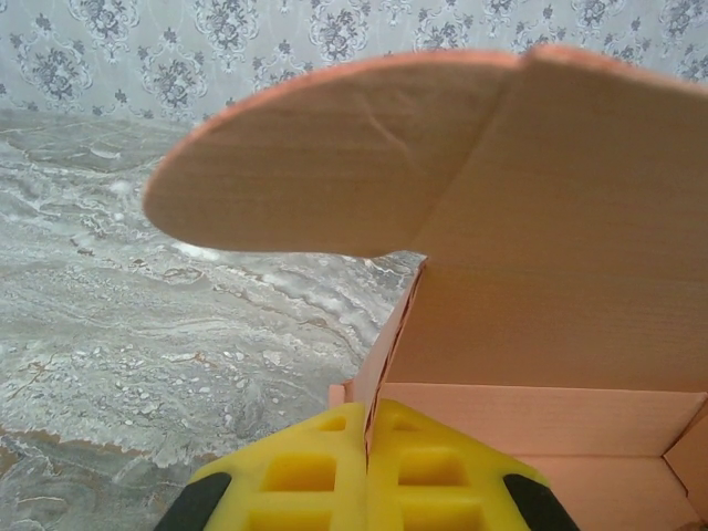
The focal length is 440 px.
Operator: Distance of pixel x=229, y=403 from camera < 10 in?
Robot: yes
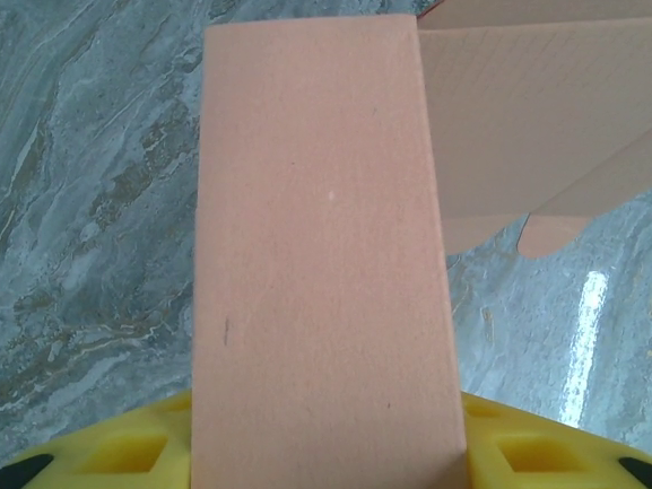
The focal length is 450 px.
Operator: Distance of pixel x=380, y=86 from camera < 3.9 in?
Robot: yes
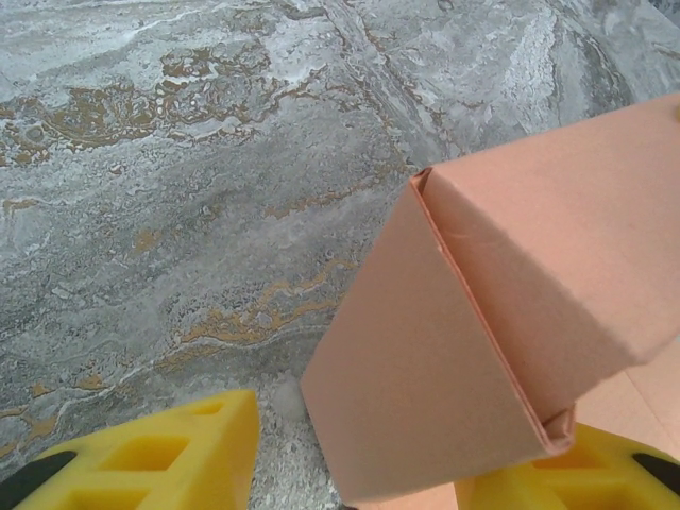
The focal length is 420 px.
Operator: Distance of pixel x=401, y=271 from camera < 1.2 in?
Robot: no
